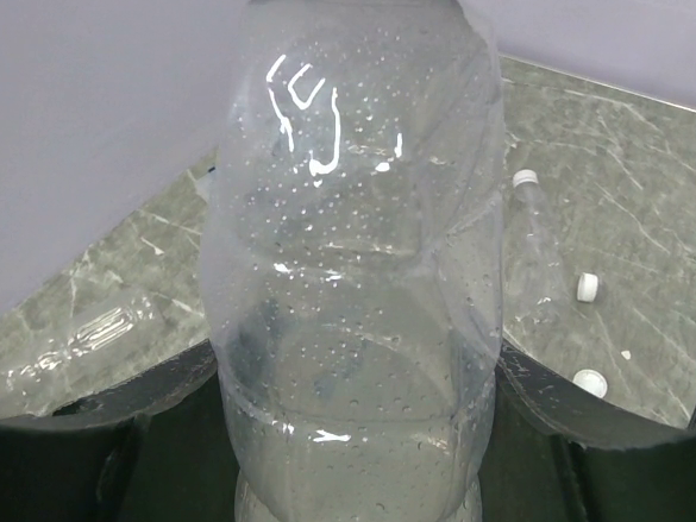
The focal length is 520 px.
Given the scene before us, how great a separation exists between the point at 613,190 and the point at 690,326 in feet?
0.668

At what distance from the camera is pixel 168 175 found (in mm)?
760

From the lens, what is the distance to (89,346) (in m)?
0.564

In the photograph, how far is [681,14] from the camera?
67.8cm

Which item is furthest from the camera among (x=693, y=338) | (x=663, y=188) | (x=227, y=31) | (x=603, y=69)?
(x=603, y=69)

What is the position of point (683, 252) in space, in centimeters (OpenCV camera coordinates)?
(38.8, -1.0, 56.0)

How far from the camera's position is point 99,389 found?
0.570 meters

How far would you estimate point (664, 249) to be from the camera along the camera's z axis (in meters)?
0.567

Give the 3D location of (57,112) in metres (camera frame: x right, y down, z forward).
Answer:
(-0.332, -0.171, 0.612)

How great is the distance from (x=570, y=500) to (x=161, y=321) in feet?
1.991

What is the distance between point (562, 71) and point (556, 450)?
867mm

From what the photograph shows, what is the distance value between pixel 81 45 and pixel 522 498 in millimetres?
678

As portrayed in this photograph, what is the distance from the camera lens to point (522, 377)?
0.302ft

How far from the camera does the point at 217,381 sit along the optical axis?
9.7 cm

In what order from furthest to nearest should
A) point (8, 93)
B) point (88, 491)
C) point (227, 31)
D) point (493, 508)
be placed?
point (227, 31) → point (8, 93) → point (493, 508) → point (88, 491)

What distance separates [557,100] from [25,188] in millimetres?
722

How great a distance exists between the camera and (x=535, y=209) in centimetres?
62.5

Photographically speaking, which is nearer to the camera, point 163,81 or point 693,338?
point 693,338

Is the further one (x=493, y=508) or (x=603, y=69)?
(x=603, y=69)

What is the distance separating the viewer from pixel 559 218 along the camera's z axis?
0.618 metres

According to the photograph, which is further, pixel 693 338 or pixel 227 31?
pixel 227 31

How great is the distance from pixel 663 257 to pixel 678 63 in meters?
0.360

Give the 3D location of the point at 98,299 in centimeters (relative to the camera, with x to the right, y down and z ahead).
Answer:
(-30.3, 4.6, 65.0)
